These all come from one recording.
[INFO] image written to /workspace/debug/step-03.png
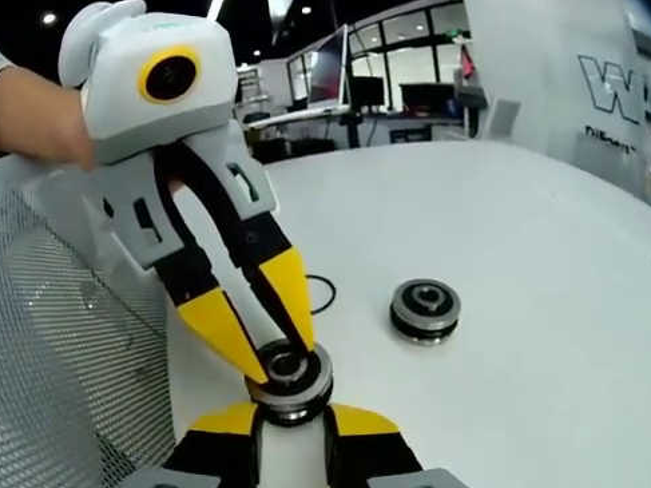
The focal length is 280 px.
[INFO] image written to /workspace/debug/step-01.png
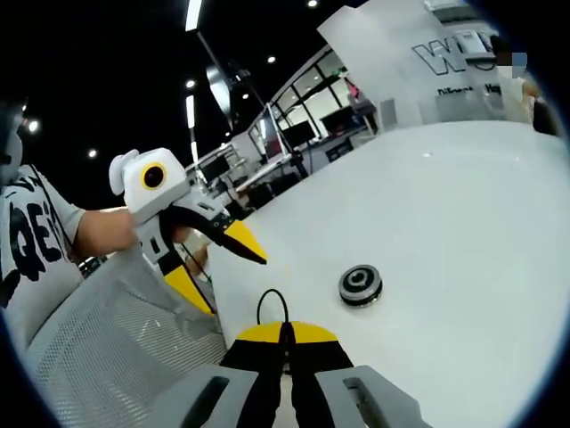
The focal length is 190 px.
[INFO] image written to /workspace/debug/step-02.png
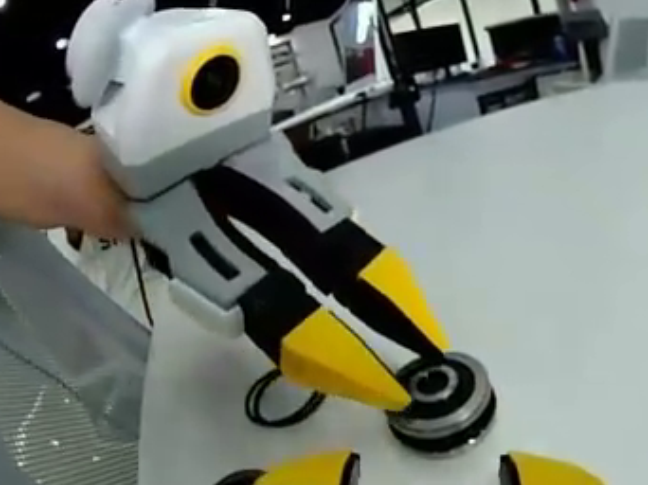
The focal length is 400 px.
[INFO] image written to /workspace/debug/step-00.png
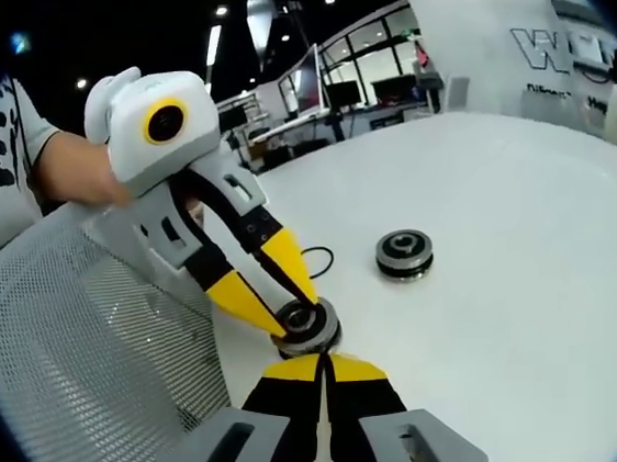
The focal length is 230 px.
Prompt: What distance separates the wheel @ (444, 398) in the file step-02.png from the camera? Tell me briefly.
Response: Roughly 12.9 cm from the viewpoint.

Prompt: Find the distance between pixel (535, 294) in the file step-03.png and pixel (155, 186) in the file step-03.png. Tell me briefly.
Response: 25.8 cm or so.

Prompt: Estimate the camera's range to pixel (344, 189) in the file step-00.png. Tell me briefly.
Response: Around 33.8 cm.

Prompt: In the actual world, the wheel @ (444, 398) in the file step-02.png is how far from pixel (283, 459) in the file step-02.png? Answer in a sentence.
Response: It's about 7.7 cm.

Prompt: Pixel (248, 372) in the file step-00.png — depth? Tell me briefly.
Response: 12.5 cm, roughly.

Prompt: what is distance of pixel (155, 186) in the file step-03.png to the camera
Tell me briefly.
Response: Roughly 11.2 cm from the viewpoint.

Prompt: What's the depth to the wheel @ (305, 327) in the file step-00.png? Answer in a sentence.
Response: Its depth is about 12.3 cm.

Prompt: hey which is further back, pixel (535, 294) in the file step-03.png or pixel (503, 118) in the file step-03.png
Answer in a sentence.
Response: Pixel (503, 118) in the file step-03.png sits farther back.

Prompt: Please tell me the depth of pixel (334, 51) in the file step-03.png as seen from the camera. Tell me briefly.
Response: Roughly 67.4 cm from the viewpoint.

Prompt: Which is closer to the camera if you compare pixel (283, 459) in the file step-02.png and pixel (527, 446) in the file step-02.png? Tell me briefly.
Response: Should be pixel (527, 446) in the file step-02.png.

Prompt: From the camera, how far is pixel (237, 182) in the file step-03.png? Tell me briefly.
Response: Depth: 13.3 cm.

